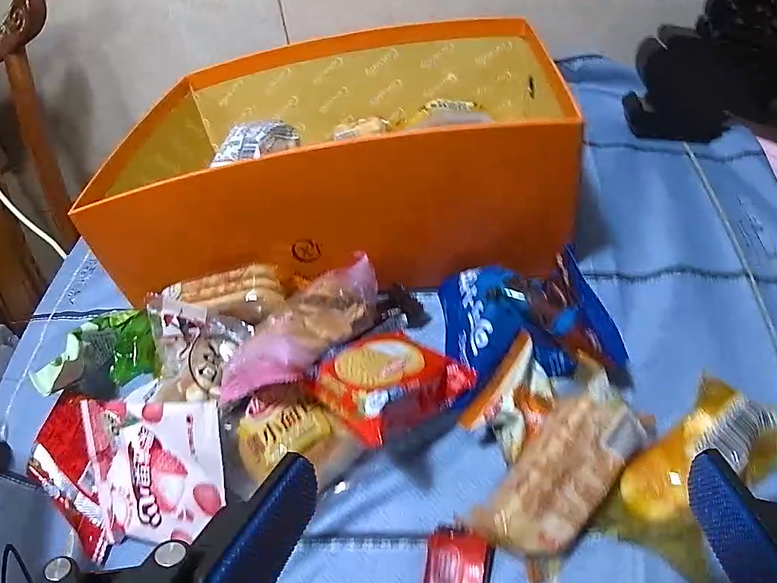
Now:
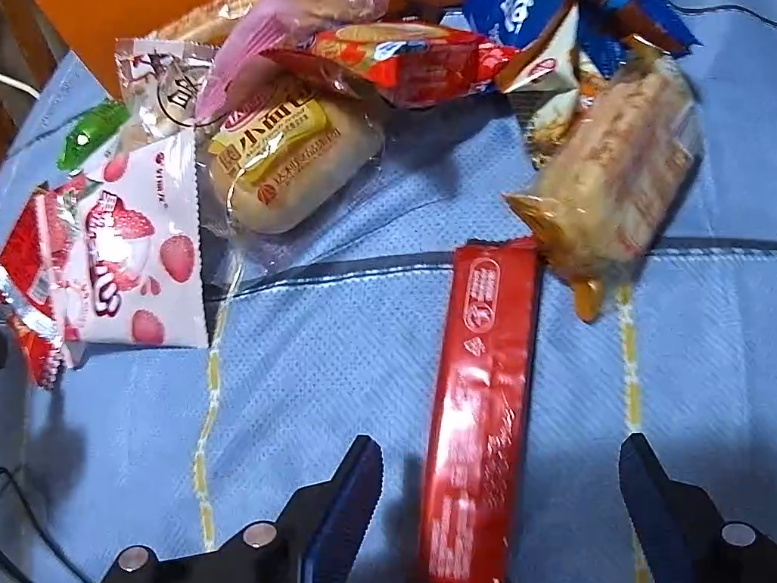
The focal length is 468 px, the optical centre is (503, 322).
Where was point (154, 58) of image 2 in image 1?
[183, 324]
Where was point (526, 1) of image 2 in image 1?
[487, 327]
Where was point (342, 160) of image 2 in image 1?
[343, 456]
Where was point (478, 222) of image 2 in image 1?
[447, 510]
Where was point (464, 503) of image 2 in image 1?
out of view
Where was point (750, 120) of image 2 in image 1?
[676, 398]
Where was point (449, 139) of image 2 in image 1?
[428, 434]
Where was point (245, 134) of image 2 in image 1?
[266, 427]
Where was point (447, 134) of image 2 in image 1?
[424, 430]
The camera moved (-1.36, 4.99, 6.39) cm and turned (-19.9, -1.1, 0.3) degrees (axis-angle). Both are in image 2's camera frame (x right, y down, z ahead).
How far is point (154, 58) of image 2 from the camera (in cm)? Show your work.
In image 1: (183, 324)
Lens distortion: too large to triangulate
Depth ≈ 14.9 cm
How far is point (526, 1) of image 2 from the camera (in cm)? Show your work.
In image 1: (487, 327)
Lens distortion: too large to triangulate
Depth ≈ 15.4 cm
